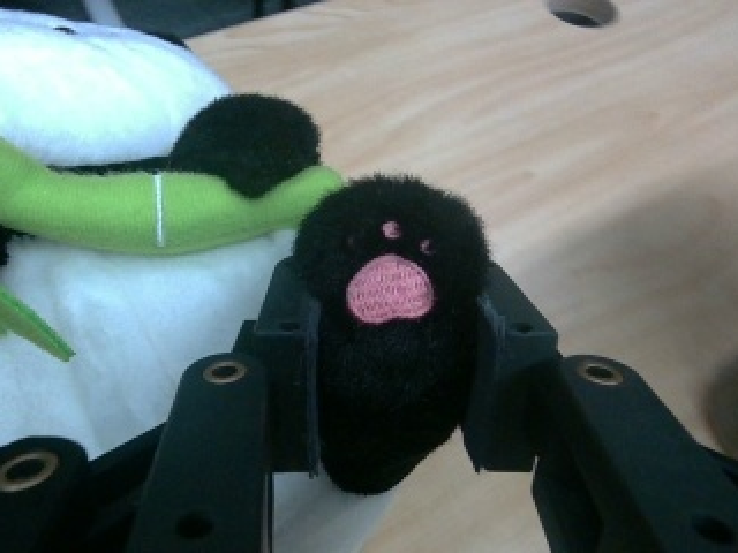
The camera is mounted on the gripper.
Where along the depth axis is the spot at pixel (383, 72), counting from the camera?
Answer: 301 mm.
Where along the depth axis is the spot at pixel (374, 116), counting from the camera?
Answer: 279 mm.
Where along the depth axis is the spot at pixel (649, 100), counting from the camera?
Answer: 306 mm.
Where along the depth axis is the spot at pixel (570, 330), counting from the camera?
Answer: 218 mm.
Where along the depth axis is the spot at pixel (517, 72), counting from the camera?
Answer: 311 mm.
